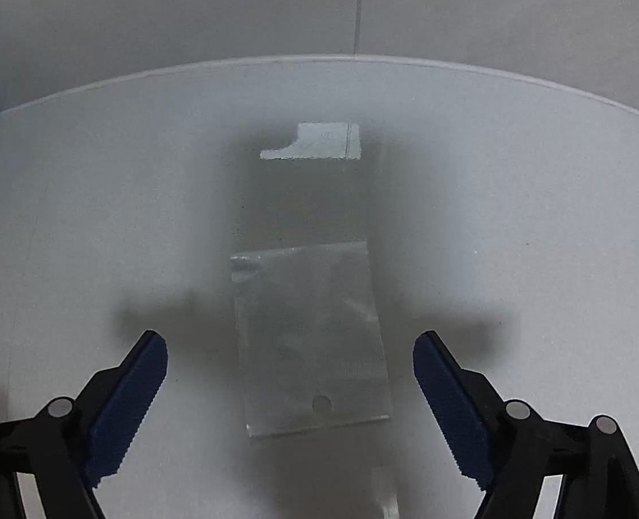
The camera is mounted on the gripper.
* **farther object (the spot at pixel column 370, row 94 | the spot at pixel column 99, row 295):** the spot at pixel column 370, row 94
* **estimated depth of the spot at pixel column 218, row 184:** 6.5 in
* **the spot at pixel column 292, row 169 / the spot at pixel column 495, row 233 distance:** 4.1 in
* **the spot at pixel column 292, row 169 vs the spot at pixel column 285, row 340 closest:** the spot at pixel column 285, row 340
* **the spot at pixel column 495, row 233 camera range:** 6.2 in
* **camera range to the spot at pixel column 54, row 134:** 7.1 in
